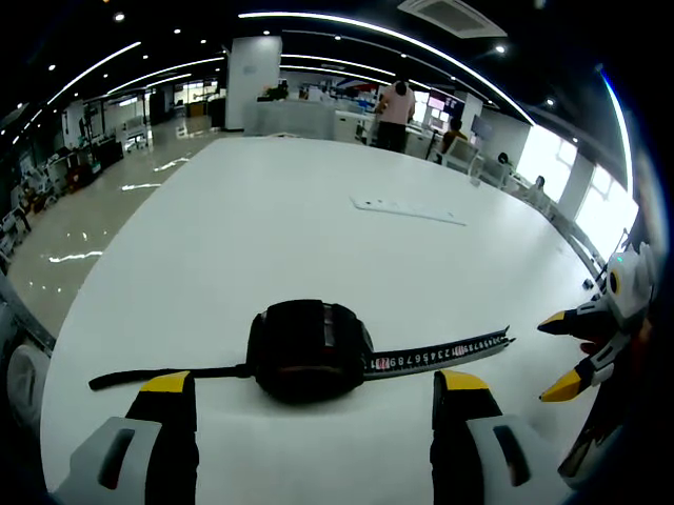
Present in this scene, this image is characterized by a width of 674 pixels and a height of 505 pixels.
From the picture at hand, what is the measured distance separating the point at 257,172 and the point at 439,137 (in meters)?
3.765

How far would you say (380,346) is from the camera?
21.3 centimetres

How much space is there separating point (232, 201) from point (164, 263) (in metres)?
0.176

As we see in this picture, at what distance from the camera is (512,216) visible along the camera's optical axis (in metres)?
0.678

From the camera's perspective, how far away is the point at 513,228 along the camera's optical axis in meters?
0.566

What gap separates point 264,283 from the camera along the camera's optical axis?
25.0cm

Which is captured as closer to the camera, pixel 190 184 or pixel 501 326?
pixel 501 326

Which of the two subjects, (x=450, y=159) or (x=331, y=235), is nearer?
(x=331, y=235)

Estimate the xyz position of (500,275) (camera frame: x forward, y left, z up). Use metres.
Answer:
(0.344, -0.353, -0.018)

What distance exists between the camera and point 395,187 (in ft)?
1.758

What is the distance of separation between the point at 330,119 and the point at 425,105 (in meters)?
4.122

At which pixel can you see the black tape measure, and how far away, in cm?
[309, 348], 12.2 cm

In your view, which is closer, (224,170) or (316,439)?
(316,439)

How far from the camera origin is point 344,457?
130 millimetres

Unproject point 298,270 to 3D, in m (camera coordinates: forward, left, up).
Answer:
(0.272, 0.032, -0.006)

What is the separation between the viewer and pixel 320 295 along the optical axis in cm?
25.0

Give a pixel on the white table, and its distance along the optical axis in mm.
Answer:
(263, 231), 318 mm

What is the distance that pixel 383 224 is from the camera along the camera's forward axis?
0.385 m

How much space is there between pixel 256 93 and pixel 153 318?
5189 mm
